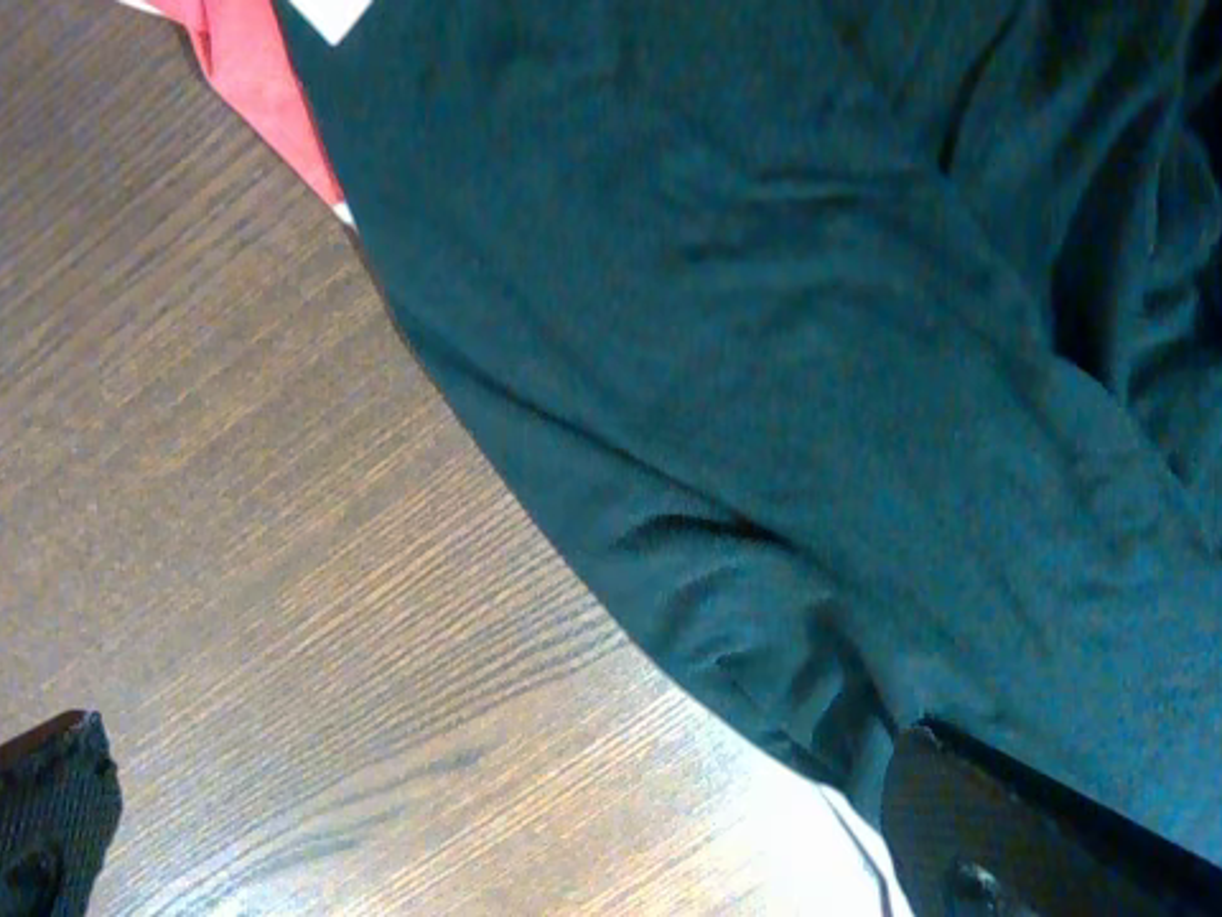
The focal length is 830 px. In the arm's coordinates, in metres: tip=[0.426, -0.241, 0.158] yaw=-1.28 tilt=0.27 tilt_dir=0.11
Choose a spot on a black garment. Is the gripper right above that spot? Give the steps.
Black garment: pixel (849, 266)
Where the gripper would land: (475, 481)
Error right in the picture ≈ 0.110 m
Error up in the picture ≈ 0.065 m
Picture right, in the arm's axes = (cos(yaw), sin(yaw)) = (cos(-1.28), sin(-1.28)) = (0.287, -0.958)
Picture up, in the arm's axes = (-sin(yaw), cos(yaw)) = (0.958, 0.287)
Move = error right * picture right + error up * picture up = 0.110 * (0.287, -0.958) + 0.065 * (0.958, 0.287) = (0.094, -0.087) m
Goal = tip + move = (0.426, -0.241) + (0.094, -0.087) = (0.520, -0.328) m
Distance to move = sqrt(0.094^2 + (-0.087)^2) = 0.128 m
Lined up (within 0.02 m)? 0.128 >= 0.02, so no
